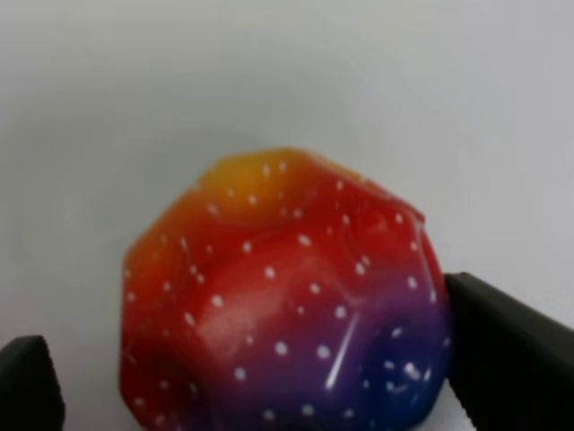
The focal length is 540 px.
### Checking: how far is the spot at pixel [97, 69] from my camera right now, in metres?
The camera is separated from the spot at pixel [97, 69] by 0.144 metres.

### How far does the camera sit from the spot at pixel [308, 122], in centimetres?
The z-distance from the camera to the spot at pixel [308, 122] is 13.9 centimetres.

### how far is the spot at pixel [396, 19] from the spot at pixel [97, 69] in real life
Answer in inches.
Taking depth into account, the spot at pixel [97, 69] and the spot at pixel [396, 19] are 3.2 inches apart.

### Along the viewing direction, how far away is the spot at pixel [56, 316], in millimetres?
The spot at pixel [56, 316] is at a depth of 134 millimetres.

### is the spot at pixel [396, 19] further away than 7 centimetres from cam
Yes

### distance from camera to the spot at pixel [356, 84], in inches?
Seen from the camera, the spot at pixel [356, 84] lies at a depth of 5.5 inches.

